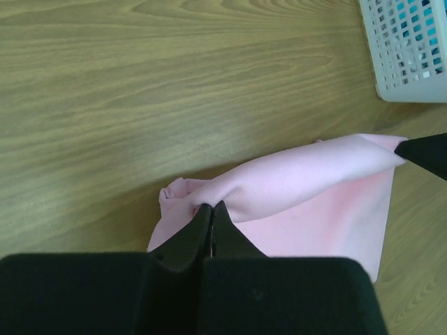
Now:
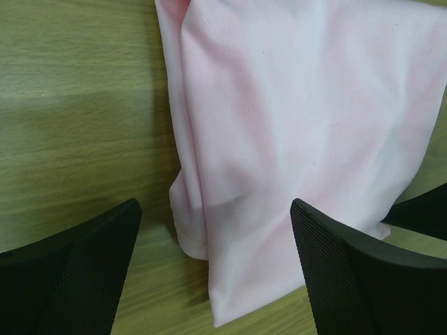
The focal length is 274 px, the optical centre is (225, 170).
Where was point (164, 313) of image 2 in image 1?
out of view
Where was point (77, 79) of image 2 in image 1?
out of view
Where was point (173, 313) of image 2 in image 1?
out of view
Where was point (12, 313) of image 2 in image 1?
on the gripper
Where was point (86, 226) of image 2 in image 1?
on the gripper
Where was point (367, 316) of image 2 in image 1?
on the gripper
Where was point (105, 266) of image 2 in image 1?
on the gripper
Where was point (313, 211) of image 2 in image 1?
on the gripper
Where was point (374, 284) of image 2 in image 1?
on the gripper
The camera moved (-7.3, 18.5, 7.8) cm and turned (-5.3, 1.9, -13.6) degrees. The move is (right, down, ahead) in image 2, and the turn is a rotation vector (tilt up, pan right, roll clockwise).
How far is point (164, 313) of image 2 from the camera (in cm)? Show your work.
Match in image 1: out of view, so can't triangulate
Depth ≈ 18.6 cm
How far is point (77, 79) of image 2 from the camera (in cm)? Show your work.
Match in image 1: out of view, so can't triangulate
Depth ≈ 14.0 cm
